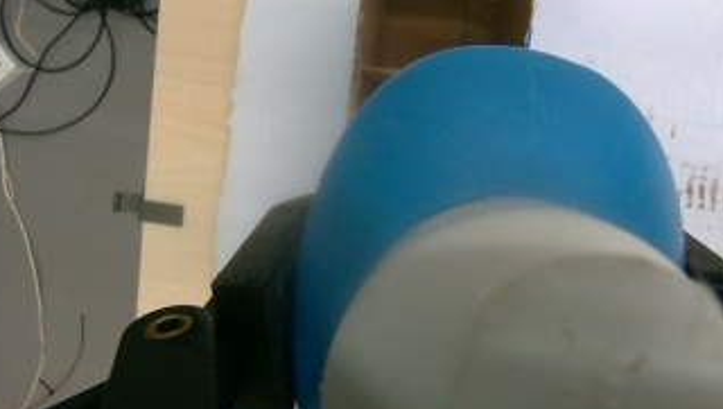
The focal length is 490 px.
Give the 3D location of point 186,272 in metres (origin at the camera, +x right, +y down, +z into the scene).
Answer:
(-0.172, 0.067, 0.508)

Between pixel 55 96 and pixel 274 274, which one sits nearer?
pixel 274 274

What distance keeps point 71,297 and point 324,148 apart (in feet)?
3.529

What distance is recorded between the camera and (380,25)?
402 mm

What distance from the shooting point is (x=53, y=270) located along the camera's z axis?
125.9 centimetres

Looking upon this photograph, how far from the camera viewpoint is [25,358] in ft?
4.238

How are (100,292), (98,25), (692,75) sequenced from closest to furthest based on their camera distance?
(692,75)
(98,25)
(100,292)

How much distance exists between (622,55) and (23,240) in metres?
1.360

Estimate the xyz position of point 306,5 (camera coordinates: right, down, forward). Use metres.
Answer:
(-0.049, -0.181, 0.449)

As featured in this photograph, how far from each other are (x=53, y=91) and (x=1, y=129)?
0.160 meters

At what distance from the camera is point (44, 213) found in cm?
124.8

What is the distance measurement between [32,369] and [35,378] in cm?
2.5

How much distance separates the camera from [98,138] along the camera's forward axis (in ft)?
3.970

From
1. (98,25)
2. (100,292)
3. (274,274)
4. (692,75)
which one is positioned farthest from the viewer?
(100,292)

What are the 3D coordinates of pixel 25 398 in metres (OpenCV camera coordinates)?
(-0.827, 0.483, 1.307)

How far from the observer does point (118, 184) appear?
1.218m

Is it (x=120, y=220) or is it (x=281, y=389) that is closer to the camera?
(x=281, y=389)

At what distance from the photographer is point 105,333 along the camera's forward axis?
1.259 meters

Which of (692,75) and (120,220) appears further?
(120,220)

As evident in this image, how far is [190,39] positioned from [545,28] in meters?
0.329

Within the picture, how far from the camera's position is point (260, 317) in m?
0.085

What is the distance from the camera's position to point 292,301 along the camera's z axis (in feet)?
0.300

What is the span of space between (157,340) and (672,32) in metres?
0.484
